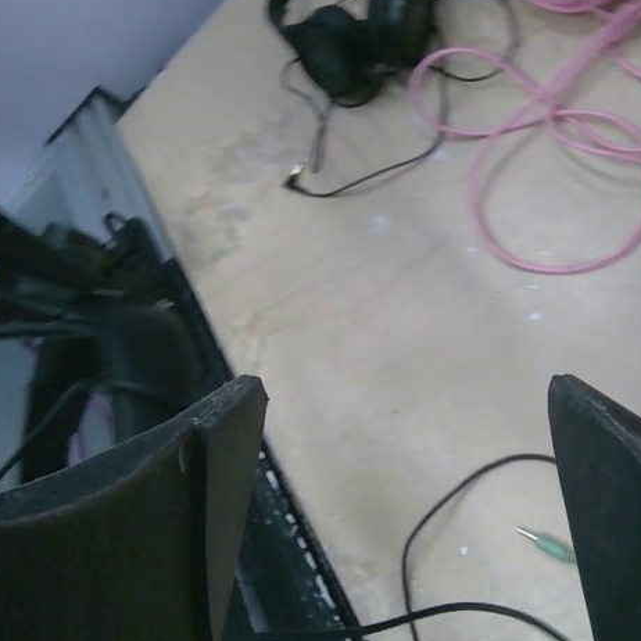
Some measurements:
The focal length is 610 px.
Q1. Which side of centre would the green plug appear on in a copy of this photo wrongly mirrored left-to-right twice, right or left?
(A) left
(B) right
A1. B

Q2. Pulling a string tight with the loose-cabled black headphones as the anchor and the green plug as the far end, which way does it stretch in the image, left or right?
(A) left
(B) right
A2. B

